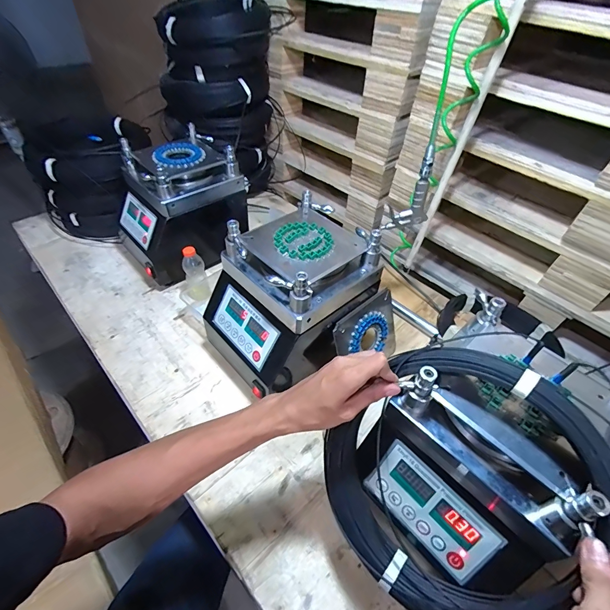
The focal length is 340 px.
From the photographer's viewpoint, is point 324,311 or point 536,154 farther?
point 536,154

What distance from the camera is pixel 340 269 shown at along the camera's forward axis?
0.591 metres

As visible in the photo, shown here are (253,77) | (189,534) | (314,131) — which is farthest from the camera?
(314,131)

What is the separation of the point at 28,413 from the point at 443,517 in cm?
95.9

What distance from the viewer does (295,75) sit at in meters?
1.156

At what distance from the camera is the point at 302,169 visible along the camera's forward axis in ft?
3.930

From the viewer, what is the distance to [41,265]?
3.053ft

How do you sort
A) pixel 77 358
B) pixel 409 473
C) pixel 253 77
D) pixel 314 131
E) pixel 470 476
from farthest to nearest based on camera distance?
1. pixel 77 358
2. pixel 314 131
3. pixel 253 77
4. pixel 470 476
5. pixel 409 473

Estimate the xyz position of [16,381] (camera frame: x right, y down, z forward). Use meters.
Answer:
(-0.724, 0.193, 0.849)

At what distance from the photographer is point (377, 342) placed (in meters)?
0.718

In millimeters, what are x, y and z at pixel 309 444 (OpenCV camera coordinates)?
(9, 258, 624)

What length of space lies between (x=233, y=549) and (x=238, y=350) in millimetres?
309

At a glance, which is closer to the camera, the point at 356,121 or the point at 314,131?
the point at 356,121

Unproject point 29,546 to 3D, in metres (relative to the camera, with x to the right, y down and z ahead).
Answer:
(-0.215, 0.188, 0.264)

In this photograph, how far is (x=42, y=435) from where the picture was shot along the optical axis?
0.858m

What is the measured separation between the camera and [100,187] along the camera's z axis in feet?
3.017

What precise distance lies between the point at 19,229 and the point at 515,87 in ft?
4.493

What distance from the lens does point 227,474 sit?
0.580 meters

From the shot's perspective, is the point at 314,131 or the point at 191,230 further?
the point at 314,131

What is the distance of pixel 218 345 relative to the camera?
2.453 ft

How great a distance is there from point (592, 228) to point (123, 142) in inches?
40.68

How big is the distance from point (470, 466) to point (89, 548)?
0.417 meters
